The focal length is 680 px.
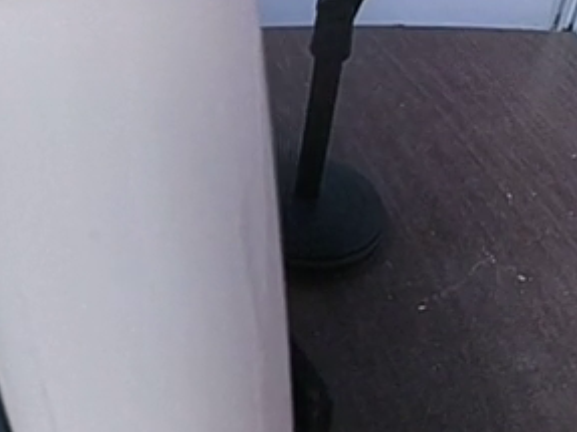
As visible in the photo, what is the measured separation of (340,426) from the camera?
348 millimetres

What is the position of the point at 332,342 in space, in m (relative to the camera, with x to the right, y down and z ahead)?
(0.026, 0.072, 0.388)

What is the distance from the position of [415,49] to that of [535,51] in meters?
0.162

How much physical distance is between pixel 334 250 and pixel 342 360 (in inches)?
2.94

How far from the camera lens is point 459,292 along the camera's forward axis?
434mm

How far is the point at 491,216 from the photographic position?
0.495 meters

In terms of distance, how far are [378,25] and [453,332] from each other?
1.538 ft

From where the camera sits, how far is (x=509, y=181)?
53.1 cm

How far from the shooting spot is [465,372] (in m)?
0.386

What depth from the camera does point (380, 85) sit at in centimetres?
61.1

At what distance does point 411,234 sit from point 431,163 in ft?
0.289

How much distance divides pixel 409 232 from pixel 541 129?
0.221 meters

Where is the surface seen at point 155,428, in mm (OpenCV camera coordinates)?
(-14, 23, 71)

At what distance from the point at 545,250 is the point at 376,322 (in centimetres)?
16.0

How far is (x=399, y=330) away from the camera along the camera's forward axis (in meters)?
0.402

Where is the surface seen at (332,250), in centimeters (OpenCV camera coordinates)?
(2.7, 2.1, 42.4)

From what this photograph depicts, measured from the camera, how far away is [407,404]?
0.364 m

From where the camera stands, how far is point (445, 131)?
57.1 cm
